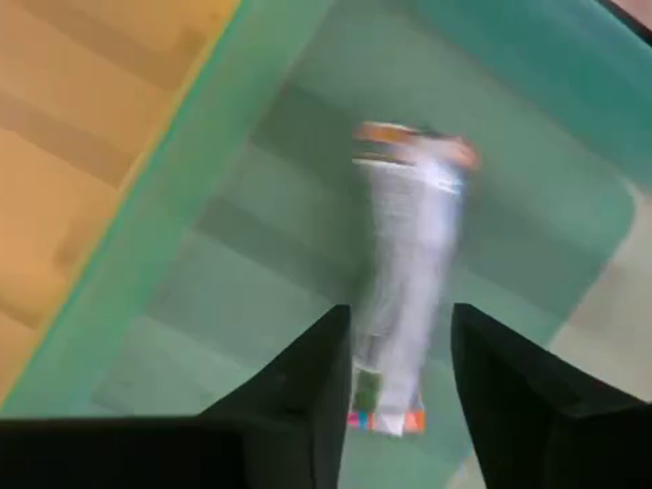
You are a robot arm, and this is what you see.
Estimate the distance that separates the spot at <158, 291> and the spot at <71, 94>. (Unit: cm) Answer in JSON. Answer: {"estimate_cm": 8.5}
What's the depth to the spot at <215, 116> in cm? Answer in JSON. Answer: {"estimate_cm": 18.1}
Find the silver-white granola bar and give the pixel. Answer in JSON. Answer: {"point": [405, 232]}
